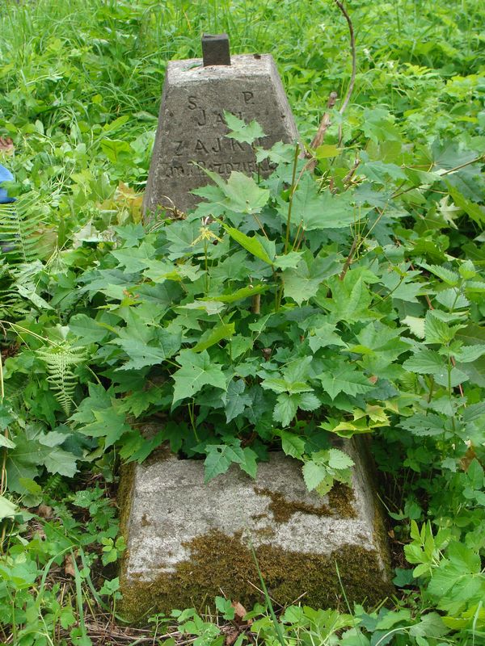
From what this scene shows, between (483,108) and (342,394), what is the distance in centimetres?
298

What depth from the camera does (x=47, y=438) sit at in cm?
256

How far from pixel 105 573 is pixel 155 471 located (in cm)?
35

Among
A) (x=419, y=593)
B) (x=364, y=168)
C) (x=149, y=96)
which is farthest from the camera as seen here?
(x=149, y=96)

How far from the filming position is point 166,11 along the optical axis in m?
5.29

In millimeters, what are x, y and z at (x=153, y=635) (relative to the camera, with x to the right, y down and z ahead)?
(-255, 899, 2094)

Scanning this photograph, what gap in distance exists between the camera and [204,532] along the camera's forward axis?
7.13 ft

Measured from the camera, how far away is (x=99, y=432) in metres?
2.33

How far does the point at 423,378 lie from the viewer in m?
2.50

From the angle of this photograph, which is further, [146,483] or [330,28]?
[330,28]

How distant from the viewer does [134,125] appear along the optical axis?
4.82 m

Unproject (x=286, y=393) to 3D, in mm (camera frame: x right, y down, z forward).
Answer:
(131, 211, 2166)

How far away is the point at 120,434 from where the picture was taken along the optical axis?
91.4 inches

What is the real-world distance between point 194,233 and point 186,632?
4.20 ft

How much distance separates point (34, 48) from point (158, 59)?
1.01 m

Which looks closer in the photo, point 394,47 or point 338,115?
point 338,115

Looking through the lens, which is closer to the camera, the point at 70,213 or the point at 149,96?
the point at 70,213

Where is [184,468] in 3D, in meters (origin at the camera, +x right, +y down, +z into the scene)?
(-0.18, 0.46, 2.31)

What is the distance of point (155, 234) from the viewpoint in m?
2.80

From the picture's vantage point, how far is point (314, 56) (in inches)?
208

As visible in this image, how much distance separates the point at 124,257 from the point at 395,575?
138 centimetres

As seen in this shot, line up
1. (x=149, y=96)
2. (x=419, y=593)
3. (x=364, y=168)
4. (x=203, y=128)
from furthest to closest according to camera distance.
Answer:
(x=149, y=96)
(x=203, y=128)
(x=364, y=168)
(x=419, y=593)

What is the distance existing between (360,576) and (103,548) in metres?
0.78
